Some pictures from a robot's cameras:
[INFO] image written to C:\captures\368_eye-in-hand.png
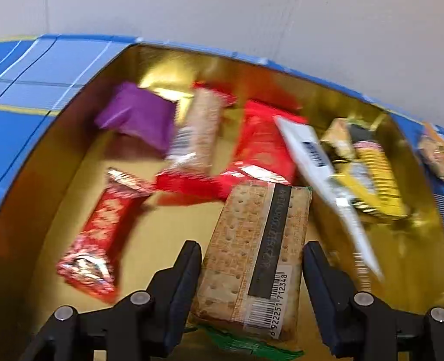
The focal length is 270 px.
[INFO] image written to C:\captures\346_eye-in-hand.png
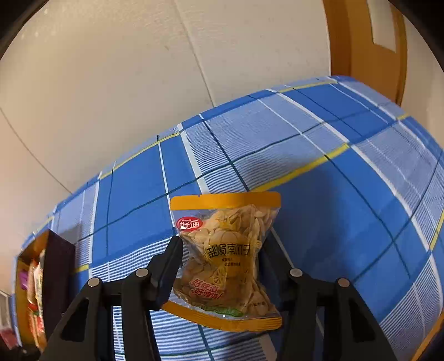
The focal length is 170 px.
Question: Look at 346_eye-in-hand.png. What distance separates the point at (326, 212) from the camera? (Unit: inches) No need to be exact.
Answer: 5 inches

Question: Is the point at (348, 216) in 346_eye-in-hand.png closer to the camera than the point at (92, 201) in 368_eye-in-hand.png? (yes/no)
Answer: Yes

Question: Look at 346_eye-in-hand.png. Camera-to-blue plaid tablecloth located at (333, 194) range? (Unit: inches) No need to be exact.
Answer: 5 inches

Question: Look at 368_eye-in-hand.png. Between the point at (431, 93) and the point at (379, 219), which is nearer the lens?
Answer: The point at (379, 219)

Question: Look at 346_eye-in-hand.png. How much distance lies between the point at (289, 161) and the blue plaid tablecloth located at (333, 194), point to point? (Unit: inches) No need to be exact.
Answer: 2 inches

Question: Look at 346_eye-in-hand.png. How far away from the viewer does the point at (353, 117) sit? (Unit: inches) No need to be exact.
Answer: 7 inches

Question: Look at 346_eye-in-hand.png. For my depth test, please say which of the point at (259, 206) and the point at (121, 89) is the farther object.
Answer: The point at (121, 89)

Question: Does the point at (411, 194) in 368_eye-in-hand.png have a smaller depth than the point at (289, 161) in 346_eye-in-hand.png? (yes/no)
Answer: No

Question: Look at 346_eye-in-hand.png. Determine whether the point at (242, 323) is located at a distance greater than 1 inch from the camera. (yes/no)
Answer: Yes

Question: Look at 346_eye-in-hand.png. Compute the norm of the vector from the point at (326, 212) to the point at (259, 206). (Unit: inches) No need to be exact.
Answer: 3 inches

